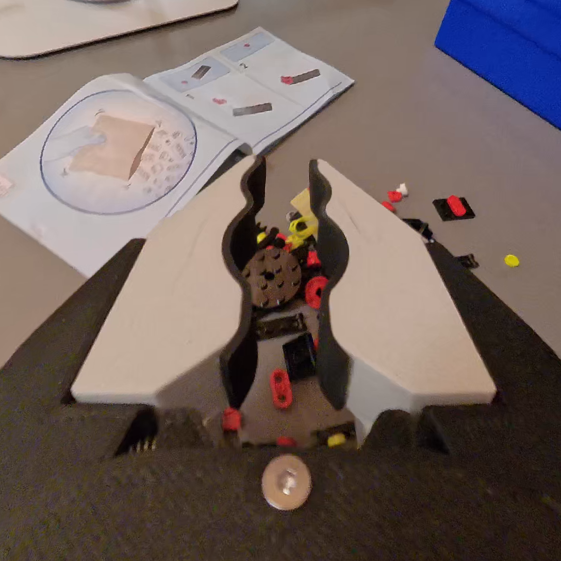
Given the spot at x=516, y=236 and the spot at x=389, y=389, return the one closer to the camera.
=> The spot at x=389, y=389.
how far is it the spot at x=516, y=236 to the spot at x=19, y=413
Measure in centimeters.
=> 28.3 centimeters.
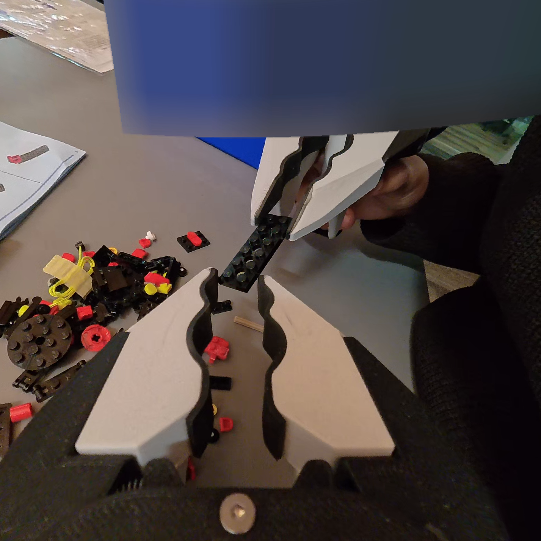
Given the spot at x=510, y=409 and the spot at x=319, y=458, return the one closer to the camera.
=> The spot at x=319, y=458.
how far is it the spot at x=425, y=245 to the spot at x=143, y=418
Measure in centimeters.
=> 30.2 centimeters.
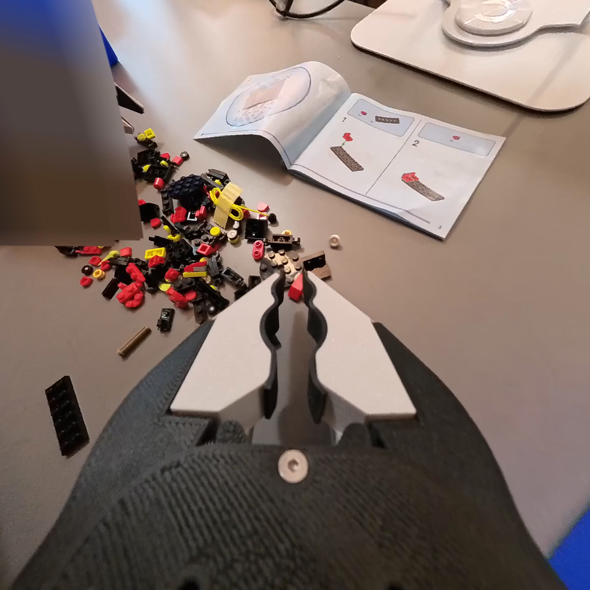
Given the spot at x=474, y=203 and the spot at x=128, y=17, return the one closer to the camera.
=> The spot at x=474, y=203.
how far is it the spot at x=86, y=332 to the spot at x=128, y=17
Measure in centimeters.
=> 48.6 centimeters.
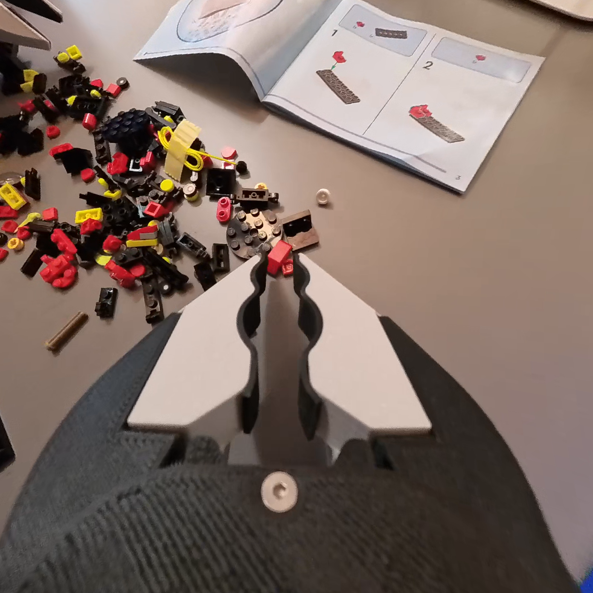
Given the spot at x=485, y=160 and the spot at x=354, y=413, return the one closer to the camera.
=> The spot at x=354, y=413.
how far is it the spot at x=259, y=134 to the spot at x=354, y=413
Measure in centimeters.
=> 17.8 centimeters.
